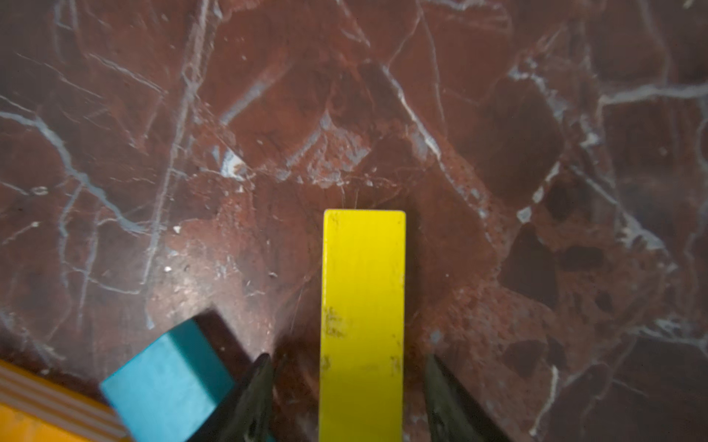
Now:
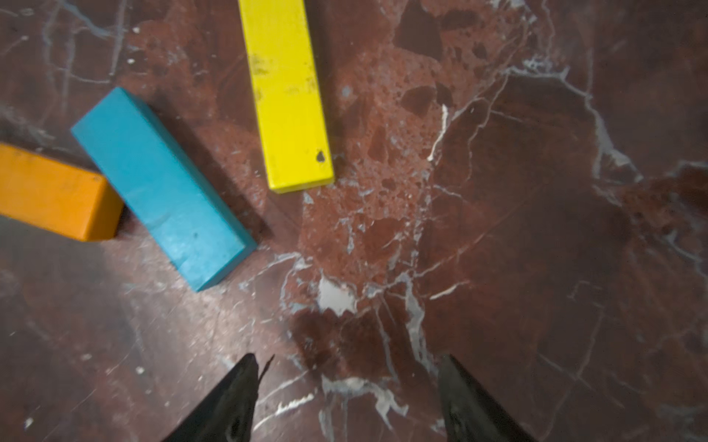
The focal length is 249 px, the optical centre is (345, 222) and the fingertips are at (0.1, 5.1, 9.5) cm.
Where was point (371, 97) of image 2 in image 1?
[466, 347]
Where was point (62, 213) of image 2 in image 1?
out of view
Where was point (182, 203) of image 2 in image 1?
out of view
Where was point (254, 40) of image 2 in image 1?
[333, 288]
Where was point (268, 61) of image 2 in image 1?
[346, 321]
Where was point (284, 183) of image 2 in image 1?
out of view
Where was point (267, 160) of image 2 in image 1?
out of view
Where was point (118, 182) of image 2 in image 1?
out of view
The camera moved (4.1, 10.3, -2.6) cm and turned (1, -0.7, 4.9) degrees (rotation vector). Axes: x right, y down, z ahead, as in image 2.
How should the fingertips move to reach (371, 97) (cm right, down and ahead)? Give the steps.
In image 1: (466, 347)
Lens distortion: small
Corrected for the turn = (466, 347) rotated by (-1, 0.7, -4.9) degrees = (481, 342)
Parallax in y = 342 - 97 = 245 px
Pixels from centre = 342 - 222 = 120 px
Depth = (focal length * move down - pixels from centre * move ahead) / parallax = (249 * 10.3 - 120 * (-2.6)) / 245 = (2564.7 - (-312)) / 245 = 2876.7 / 245 = 11.7 cm
Right of the camera: about 1.2 cm
Down from the camera: about -5.5 cm
Offset = (right, down, depth) - fingertips = (1.2, -5.5, 11.7) - (0.1, 5.1, 9.5) = (1.1, -10.6, 2.2) cm
Between the fingers? no
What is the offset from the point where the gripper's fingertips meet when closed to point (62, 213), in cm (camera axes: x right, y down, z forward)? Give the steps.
In image 1: out of view, so can't triangulate
Depth: about 11.1 cm
Right of the camera = (x - centre x) * depth / focal length = (62 - 345) * 11.1 / 249 = -12.6 cm
Down from the camera = (y - centre y) * depth / focal length = (213 - 222) * 11.1 / 249 = -0.4 cm
Offset = (right, down, depth) - fingertips = (-12.6, -0.4, 11.1) - (0.1, 5.1, 9.5) = (-12.7, -5.5, 1.6) cm
Between the fingers? no
